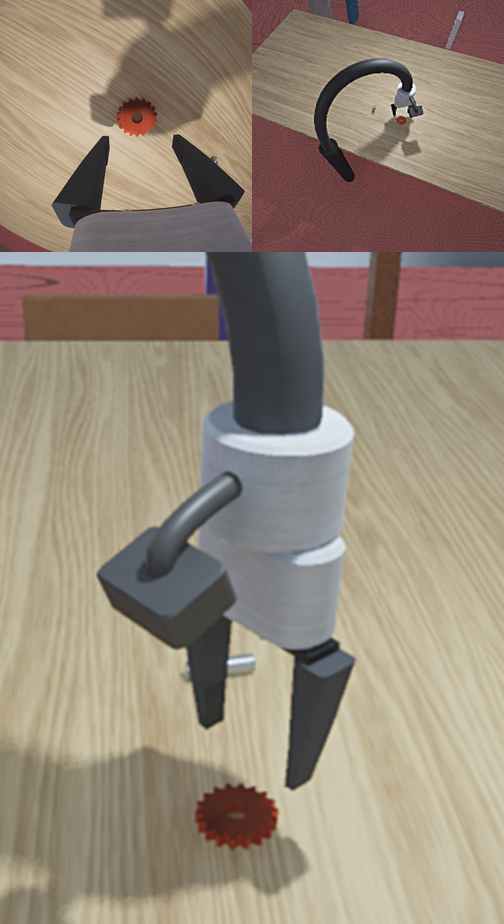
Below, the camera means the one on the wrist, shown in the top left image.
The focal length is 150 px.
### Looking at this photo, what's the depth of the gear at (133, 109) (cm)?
18.0 centimetres

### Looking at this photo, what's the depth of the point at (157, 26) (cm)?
15.0 centimetres

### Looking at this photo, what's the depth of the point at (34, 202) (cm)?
25.7 centimetres

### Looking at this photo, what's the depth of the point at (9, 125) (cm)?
19.0 centimetres

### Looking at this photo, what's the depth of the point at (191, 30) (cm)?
15.0 centimetres

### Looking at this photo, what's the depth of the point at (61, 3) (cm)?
13.2 centimetres

